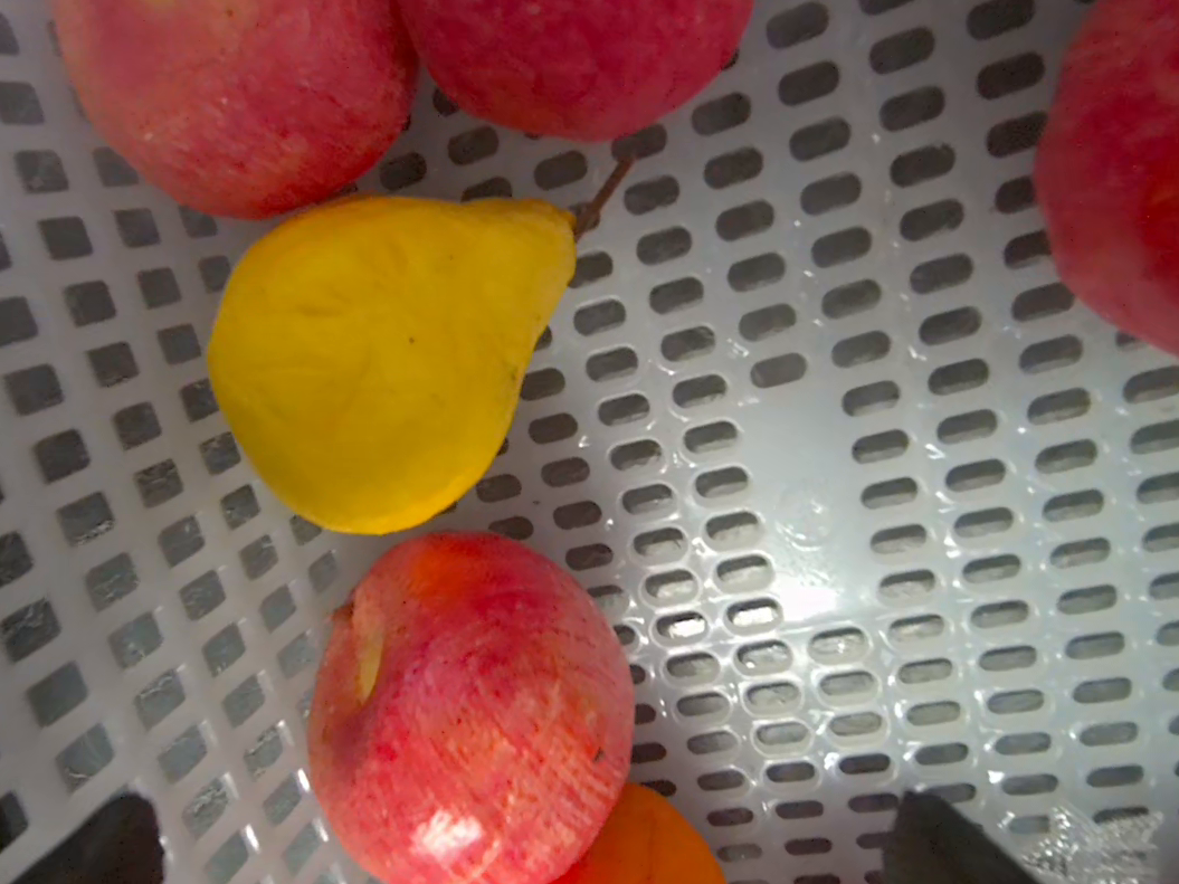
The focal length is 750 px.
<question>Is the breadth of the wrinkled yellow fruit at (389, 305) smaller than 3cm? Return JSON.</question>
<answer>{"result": false}</answer>
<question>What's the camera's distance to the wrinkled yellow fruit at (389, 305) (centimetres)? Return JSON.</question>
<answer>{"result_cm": 11.1}</answer>
